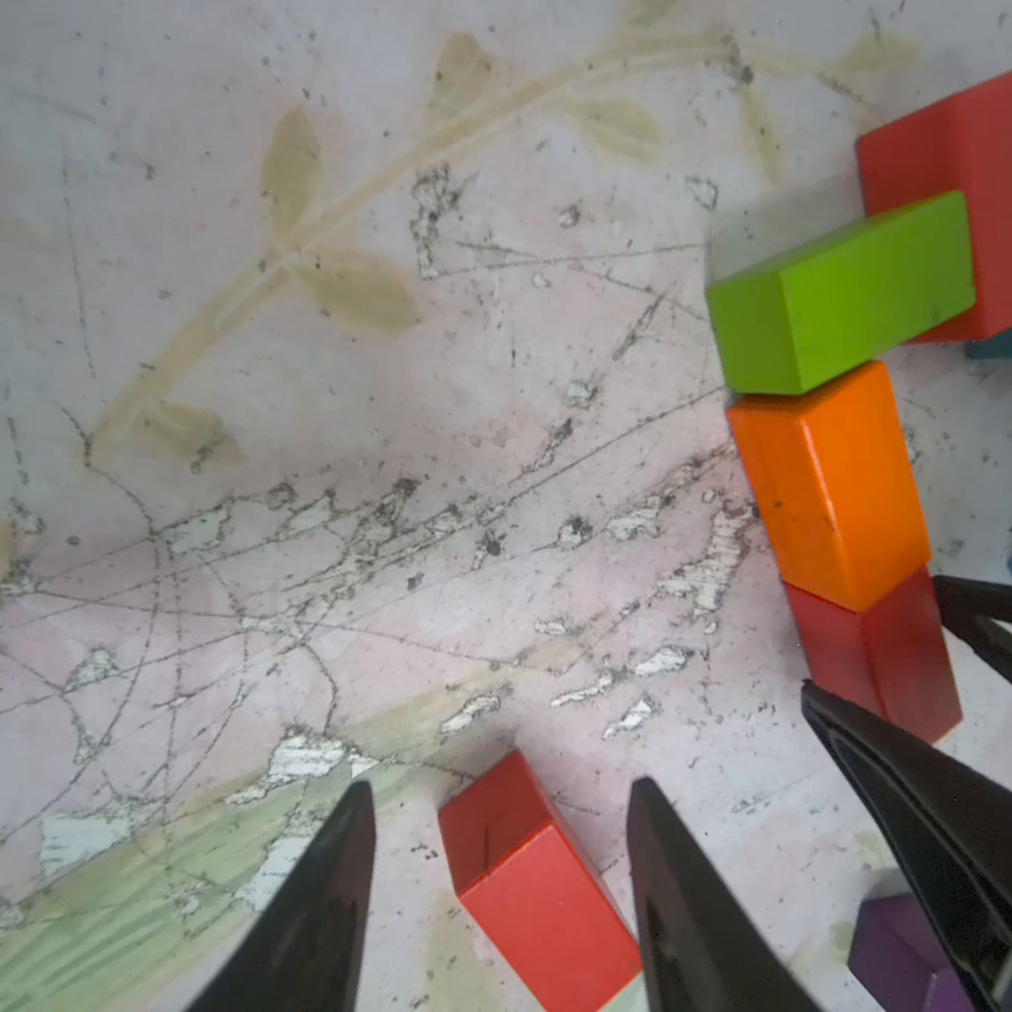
Q1. Determine whether the green brick at (859,289) is narrower than 2 inches.
A1. yes

Q2. Next: overall length of the orange brick at (820,444).
A2. 2.4 inches

